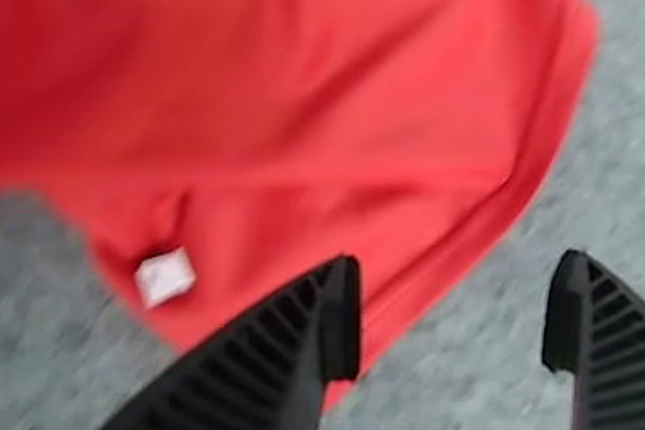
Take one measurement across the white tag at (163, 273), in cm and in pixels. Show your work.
True size ≈ 1.5 cm
Opposite edges: (157, 256), (172, 296)
Size in pixels = √((172 − 157)² + (296 − 256)²) = 43 px
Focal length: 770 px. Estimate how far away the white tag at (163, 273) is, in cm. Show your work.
Depth = focal length × true size ÷ size in pixels = 770 × 1.5 ÷ 43 = 26.9 cm
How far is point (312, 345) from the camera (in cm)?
10.9
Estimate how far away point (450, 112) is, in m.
0.318
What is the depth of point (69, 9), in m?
0.295
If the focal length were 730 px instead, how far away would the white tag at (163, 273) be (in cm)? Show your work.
Depth = focal length × true size ÷ size in pixels = 730 × 1.5 ÷ 43 = 25.5 cm
